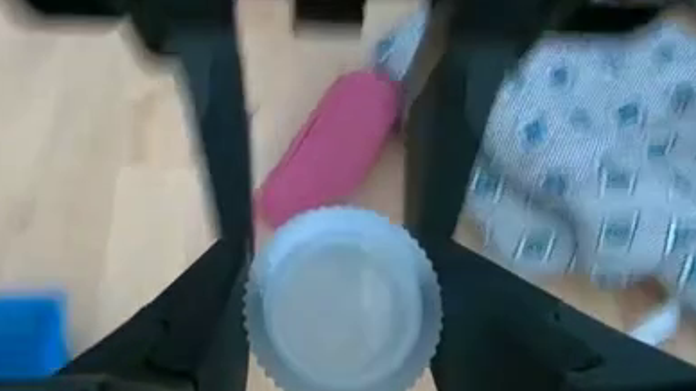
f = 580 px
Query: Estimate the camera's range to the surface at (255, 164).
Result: 34.3 cm.
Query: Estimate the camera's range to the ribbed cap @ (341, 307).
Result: 8.9 cm.
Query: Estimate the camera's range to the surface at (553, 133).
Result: 30.4 cm.
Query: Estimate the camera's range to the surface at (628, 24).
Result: 16.1 cm.
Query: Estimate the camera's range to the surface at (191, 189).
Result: 33.3 cm.
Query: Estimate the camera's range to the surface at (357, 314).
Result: 9.0 cm.
